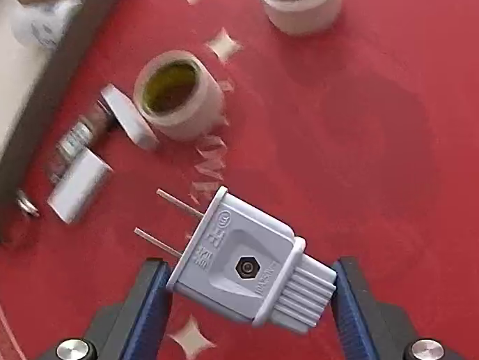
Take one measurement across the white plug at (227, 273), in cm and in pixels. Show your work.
Real size ≈ 2.9 cm
Endpoints: (207, 306), (264, 213)
Size in the image = √((264 − 207)² + (306 − 213)²) = 109 px
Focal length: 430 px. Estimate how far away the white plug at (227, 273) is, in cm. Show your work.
Distance = focal length × real size / size in the image = 430 × 2.9 / 109 = 11.4 cm
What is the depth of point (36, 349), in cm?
25.9
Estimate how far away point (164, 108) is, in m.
0.284
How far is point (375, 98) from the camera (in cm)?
24.8
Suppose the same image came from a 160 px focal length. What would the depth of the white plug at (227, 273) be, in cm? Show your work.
Distance = focal length × real size / size in the image = 160 × 2.9 / 109 = 4.3 cm
